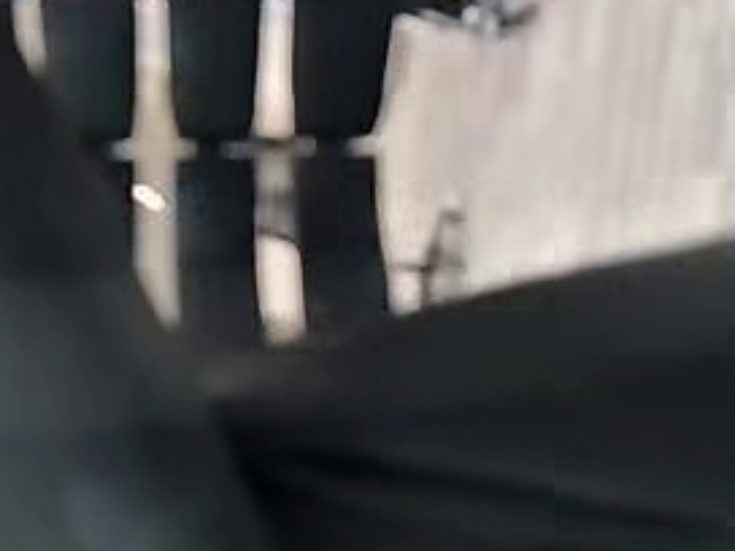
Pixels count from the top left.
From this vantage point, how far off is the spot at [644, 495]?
~7.4 centimeters
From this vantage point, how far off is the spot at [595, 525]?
~7.5 centimeters
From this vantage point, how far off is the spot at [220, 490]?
~7.7 centimeters
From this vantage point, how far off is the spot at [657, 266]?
~7.3 centimeters
